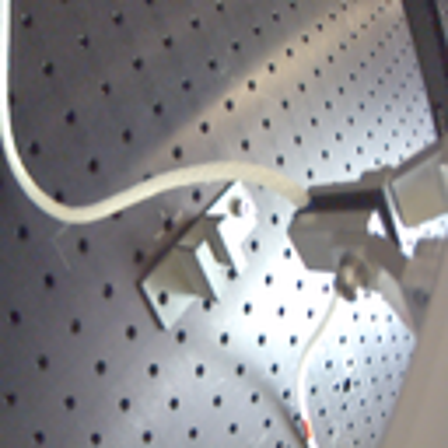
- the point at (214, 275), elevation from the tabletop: 1.1 inches
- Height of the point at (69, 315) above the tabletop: 0.0 inches
